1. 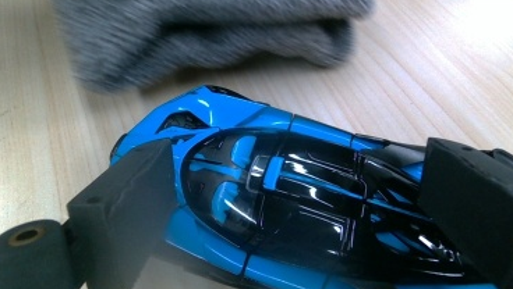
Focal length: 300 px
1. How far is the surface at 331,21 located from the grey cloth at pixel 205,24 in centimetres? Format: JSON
{"answer_cm": 6.0}
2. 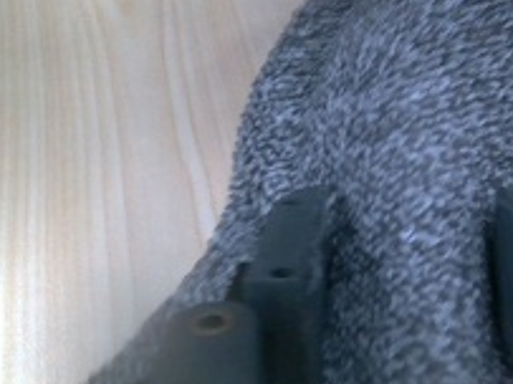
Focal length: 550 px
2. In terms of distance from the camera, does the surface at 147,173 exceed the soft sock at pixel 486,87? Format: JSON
{"answer": true}
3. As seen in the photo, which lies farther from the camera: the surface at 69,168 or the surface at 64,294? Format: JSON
{"answer": "surface at 69,168"}
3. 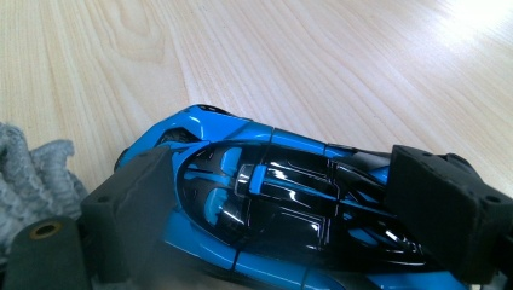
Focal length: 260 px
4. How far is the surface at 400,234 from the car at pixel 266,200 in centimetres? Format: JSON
{"answer_cm": 4.8}
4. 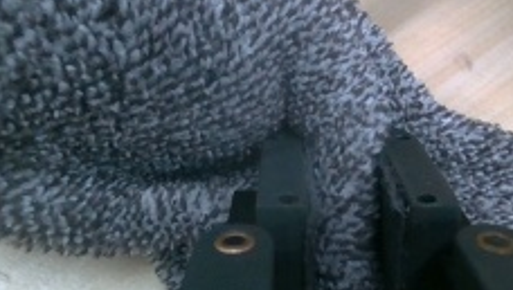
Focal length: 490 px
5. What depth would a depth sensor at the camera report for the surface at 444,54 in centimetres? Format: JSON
{"answer_cm": 14.4}
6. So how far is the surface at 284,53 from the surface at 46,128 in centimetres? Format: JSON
{"answer_cm": 4.4}
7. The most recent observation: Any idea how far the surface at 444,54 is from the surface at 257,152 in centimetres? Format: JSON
{"answer_cm": 7.9}
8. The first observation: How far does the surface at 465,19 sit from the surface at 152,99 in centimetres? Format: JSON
{"answer_cm": 19.7}
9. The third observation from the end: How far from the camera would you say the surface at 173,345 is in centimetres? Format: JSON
{"answer_cm": 6.9}
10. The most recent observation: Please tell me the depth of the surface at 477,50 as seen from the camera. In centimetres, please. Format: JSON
{"answer_cm": 14.7}
